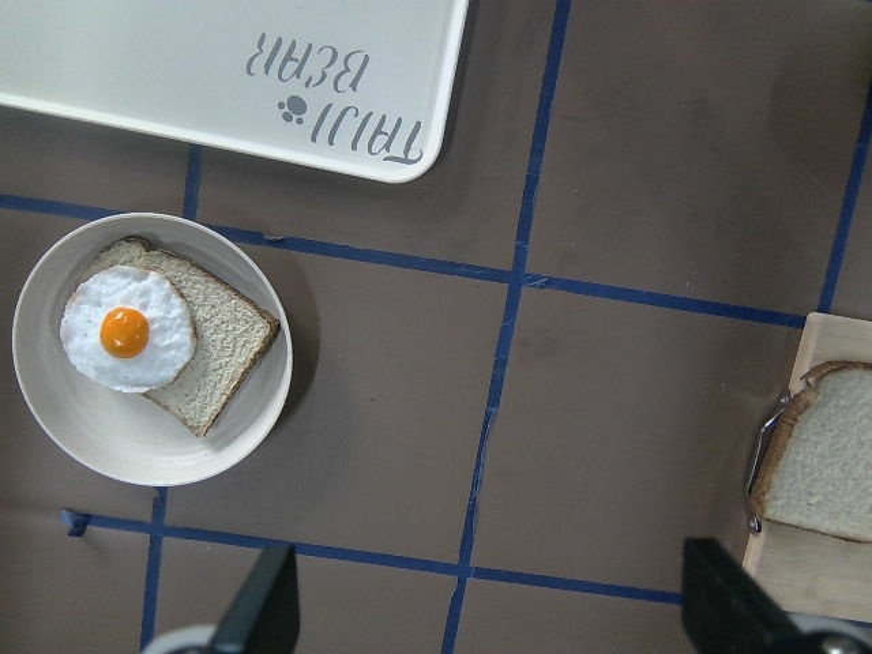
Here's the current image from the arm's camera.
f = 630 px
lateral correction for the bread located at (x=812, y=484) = right
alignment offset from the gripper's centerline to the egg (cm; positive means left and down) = (22.8, -1.9)
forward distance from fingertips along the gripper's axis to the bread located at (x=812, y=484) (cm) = 31.2
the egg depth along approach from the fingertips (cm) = 28.3
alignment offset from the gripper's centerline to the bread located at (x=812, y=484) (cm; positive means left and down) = (-27.1, 9.7)
